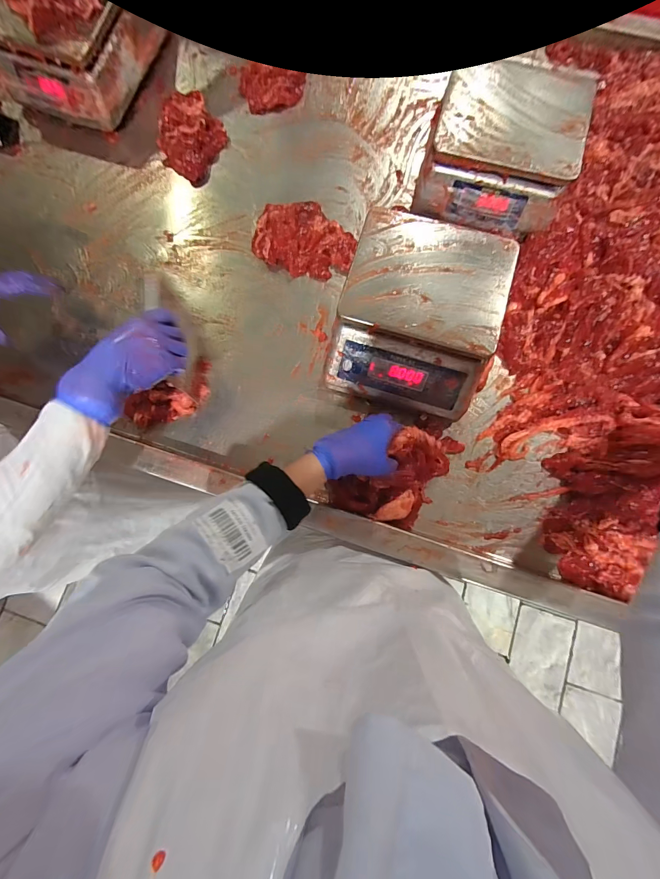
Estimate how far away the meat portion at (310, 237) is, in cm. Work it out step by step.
Edges: (251, 241), (357, 241)
Physical span ≈ 18.6 cm
Span in the image = 357 - 251 = 106 px
Focal length ≈ 350 px
Depth = focal length · physical span / span in the image = 350 · 18.6 / 106 = 61.4 cm
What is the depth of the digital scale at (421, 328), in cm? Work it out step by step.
Edges: (448, 224), (400, 407)
Physical span ≈ 29.1 cm
Span in the image = √((448 - 400)² + (407 - 224)²) = 189 px
Depth = focal length · physical span / span in the image = 350 · 29.1 / 189 = 53.9 cm
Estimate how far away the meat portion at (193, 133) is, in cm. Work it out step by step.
Edges: (194, 90), (194, 187)
Physical span ≈ 18.1 cm
Span in the image = 187 - 90 = 97 px
Depth = focal length · physical span / span in the image = 350 · 18.1 / 97 = 65.3 cm
